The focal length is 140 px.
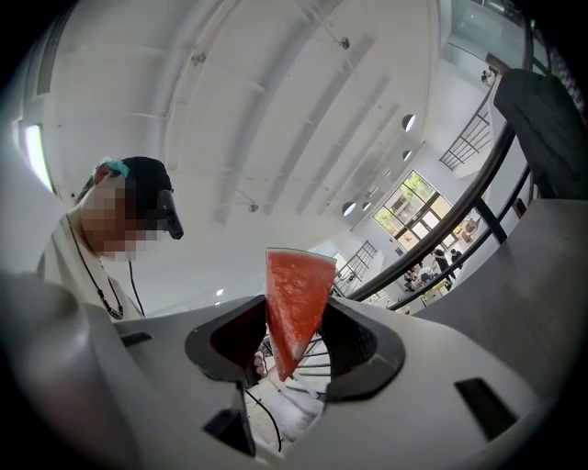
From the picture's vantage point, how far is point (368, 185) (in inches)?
233.24

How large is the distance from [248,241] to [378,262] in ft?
19.540

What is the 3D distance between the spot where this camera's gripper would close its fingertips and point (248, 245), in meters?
3.438

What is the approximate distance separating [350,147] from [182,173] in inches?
174.95

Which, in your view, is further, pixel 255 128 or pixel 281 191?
pixel 281 191

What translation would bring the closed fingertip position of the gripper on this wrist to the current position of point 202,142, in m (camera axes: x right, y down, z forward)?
(-1.378, -1.389, 1.560)

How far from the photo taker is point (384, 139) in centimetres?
420.3

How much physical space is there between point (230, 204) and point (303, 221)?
10.009 ft

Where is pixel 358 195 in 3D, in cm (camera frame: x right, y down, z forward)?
(315.6, -171.7, 634.3)

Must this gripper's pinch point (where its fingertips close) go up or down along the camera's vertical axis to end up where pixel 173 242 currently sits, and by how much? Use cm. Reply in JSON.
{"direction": "down", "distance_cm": 18.5}

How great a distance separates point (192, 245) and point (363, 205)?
684.9cm

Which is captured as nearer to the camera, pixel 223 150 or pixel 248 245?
pixel 223 150

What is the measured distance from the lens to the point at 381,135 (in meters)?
3.938

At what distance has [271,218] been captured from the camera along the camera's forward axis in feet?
14.458

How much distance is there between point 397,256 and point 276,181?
7.033m

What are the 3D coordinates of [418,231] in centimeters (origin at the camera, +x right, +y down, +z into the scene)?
(641.0, 4.3, 577.4)

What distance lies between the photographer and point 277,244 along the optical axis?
12.851 feet

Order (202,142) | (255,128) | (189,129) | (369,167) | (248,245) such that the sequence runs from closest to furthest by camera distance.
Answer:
(189,129) → (202,142) → (255,128) → (248,245) → (369,167)

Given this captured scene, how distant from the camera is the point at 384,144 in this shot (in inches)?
176.54

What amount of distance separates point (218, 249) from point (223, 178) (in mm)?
1500

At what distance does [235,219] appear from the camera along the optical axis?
3441mm

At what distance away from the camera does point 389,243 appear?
655.9cm

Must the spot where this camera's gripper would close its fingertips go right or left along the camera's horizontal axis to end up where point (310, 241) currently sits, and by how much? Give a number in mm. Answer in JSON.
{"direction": "right", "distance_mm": 592}

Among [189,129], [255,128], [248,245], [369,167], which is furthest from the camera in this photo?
[369,167]

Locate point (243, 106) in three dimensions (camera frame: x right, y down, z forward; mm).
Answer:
(-780, -1926, 1657)

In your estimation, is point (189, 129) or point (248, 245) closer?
point (189, 129)

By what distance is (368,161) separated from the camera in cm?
482.0
